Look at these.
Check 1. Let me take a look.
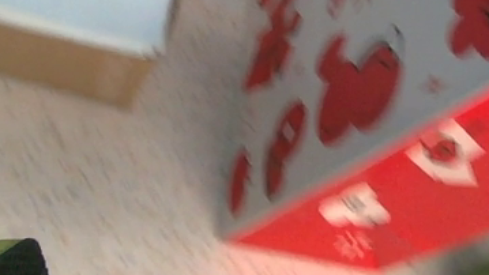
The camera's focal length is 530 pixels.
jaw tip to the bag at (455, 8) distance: 12.1 centimeters.
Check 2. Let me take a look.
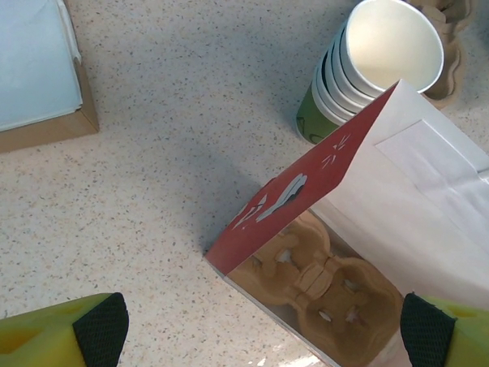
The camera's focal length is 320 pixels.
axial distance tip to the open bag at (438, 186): 8.7 centimeters.
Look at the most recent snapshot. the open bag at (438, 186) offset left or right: Right by 9.4 centimeters.
